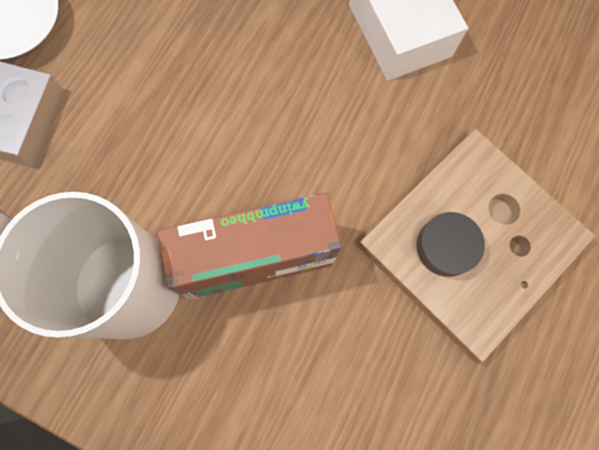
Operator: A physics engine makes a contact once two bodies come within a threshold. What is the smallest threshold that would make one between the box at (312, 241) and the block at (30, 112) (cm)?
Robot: 14.2
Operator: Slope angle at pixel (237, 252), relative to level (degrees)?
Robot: 0
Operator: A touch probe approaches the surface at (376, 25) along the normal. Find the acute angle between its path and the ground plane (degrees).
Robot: 1
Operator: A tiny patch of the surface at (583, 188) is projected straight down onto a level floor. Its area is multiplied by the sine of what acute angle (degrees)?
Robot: 90
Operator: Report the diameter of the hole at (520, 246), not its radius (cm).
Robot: 1.7
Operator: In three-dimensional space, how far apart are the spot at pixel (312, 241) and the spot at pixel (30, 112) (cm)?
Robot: 25.1
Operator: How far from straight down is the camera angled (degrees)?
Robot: 14
